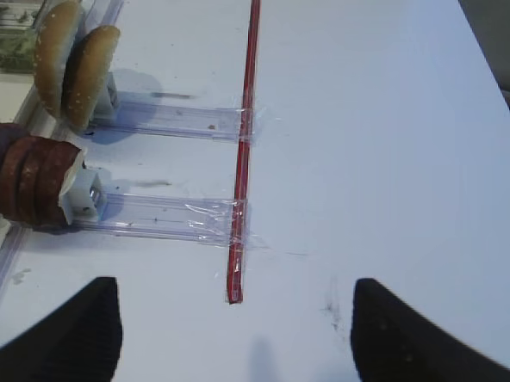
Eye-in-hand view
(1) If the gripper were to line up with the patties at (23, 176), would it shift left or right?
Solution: Left.
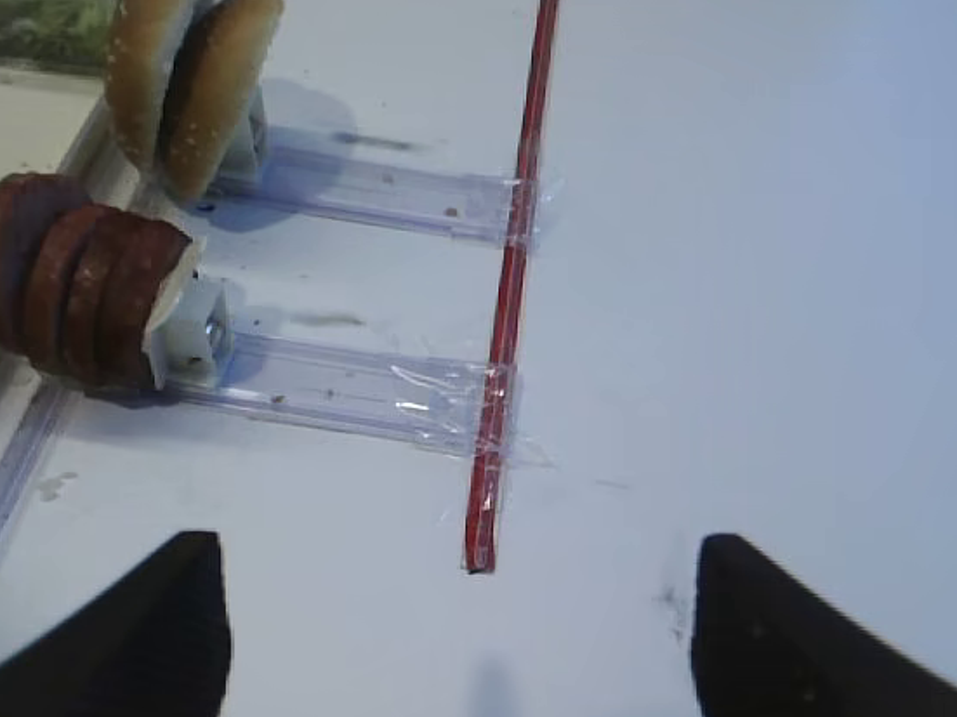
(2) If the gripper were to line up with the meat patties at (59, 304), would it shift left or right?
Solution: Left.
